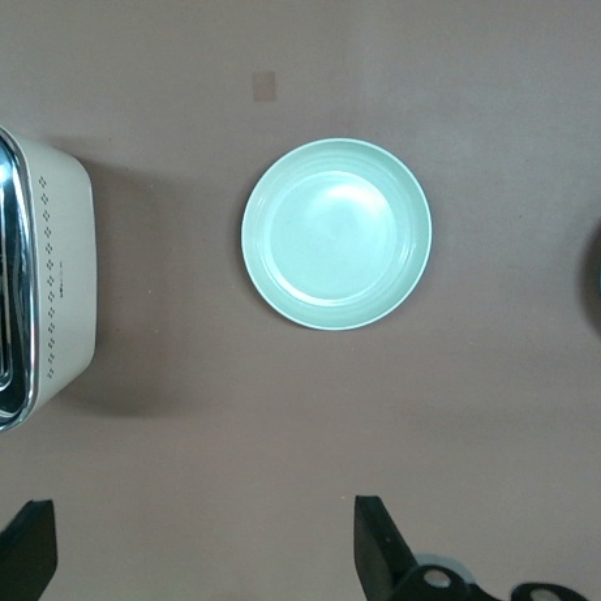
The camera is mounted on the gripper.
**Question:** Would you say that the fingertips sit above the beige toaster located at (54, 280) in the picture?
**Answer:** No.

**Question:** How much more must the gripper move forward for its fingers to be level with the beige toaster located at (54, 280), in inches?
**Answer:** 10.4 in.

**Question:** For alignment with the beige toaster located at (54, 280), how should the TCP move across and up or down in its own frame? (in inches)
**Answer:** 5.7 in left, 2.8 in up.

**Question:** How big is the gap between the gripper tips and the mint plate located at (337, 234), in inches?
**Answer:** 16.8 in.

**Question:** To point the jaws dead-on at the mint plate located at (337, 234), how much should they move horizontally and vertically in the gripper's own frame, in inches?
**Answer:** 4.5 in right, 4.7 in up.

